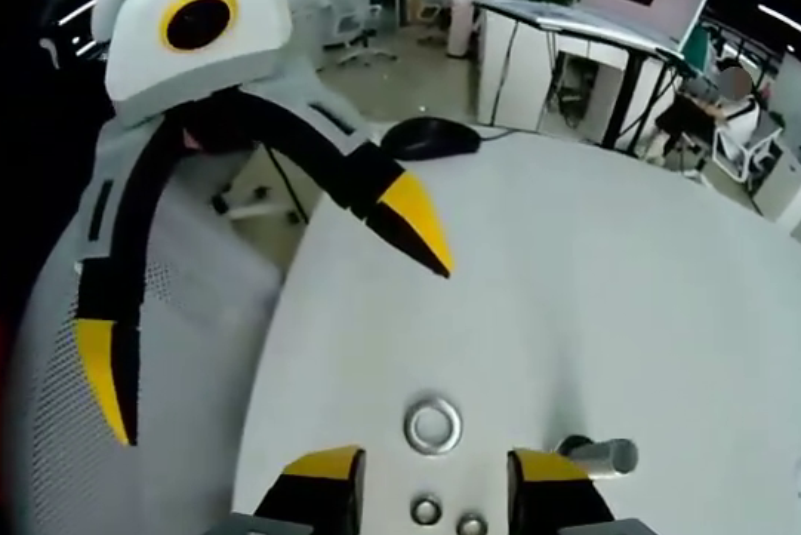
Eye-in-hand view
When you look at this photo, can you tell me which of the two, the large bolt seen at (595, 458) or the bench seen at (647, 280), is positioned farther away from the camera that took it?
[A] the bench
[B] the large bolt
A
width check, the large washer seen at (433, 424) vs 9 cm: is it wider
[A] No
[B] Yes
A
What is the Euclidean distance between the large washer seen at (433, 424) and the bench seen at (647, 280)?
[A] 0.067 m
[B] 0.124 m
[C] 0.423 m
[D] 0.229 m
D
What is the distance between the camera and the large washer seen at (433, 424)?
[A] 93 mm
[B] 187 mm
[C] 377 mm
B
